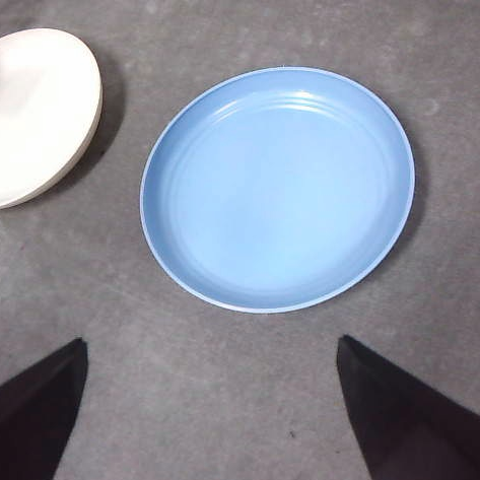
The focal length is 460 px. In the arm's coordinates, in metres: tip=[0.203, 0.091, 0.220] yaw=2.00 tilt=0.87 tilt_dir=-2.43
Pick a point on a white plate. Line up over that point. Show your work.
White plate: at (19, 122)
Spot straight below the gripper: (307, 418)
Error right in the picture ≈ -0.253 m
Error up in the picture ≈ 0.273 m
Picture right, in the arm's axes = (cos(yaw), sin(yaw)) = (cos(2.00), sin(2.00)) = (-0.416, 0.909)
Picture up, in the arm's axes = (-sin(yaw), cos(yaw)) = (-0.909, -0.416)
Move = error right × picture right + error up × picture up = -0.253 × (-0.416, 0.909) + 0.273 × (-0.909, -0.416) = (-0.143, -0.344) m
Target = tip + move = (0.203, 0.091) + (-0.143, -0.344) = (0.060, -0.253) m
Length of the move = √((-0.143)² + (-0.344)²) = 0.373 m
Lined up to begin with (within 0.02 m)? 0.373 ≥ 0.02, so no
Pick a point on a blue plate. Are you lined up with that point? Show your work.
Blue plate: at (277, 187)
Spot straight below the gripper: (307, 418)
Error right in the picture ≈ -0.007 m
Error up in the picture ≈ 0.167 m
Picture right, in the arm's axes = (cos(yaw), sin(yaw)) = (cos(2.00), sin(2.00)) = (-0.416, 0.909)
Picture up, in the arm's axes = (-sin(yaw), cos(yaw)) = (-0.909, -0.416)
Move = error right × picture right + error up × picture up = -0.007 × (-0.416, 0.909) + 0.167 × (-0.909, -0.416) = (-0.149, -0.076) m
Target = tip + move = (0.203, 0.091) + (-0.149, -0.076) = (0.054, 0.015) m
Length of the move = √((-0.149)² + (-0.076)²) = 0.167 m
Lined up (within 0.02 m)? 0.167 ≥ 0.02, so no
